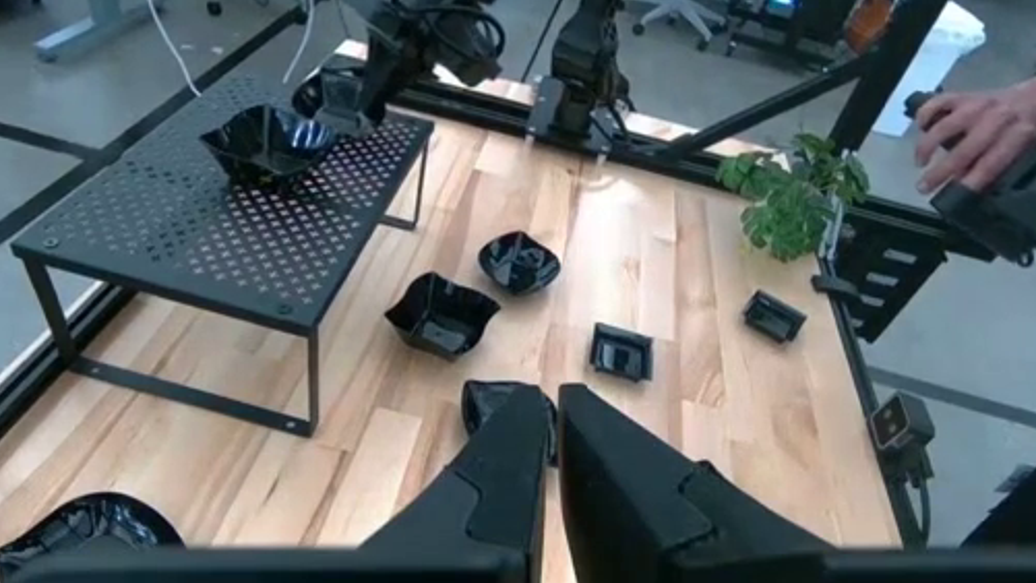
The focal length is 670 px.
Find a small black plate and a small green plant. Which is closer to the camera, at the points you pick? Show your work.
Small black plate: at (619, 348), depth ≈ 67.1 cm
Small green plant: at (793, 195), depth ≈ 80.8 cm
Depths: 67.1 < 80.8
Answer: small black plate
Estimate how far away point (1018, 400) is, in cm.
211.7
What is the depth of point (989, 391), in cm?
211.5
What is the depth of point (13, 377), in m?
0.505
